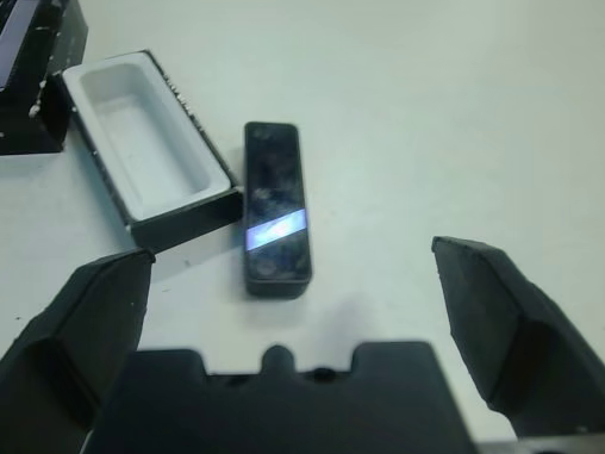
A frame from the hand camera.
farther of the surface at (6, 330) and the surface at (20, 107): The surface at (20, 107)
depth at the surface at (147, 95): 188 millimeters
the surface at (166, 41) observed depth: 241 millimeters
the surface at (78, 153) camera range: 178 millimeters
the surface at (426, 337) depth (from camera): 145 millimeters
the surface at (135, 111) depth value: 192 millimeters
